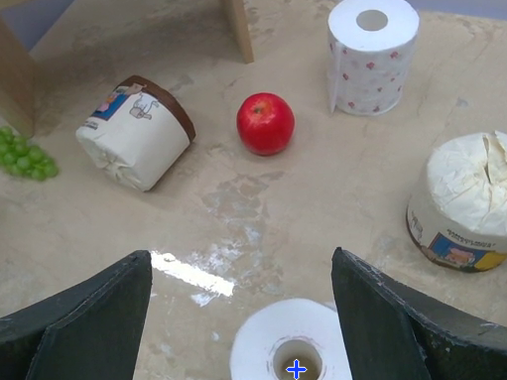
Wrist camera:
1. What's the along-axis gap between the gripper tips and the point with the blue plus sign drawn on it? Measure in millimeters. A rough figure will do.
25 millimeters or so.
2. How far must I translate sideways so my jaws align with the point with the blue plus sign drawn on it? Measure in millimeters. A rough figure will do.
About 45 millimeters right.
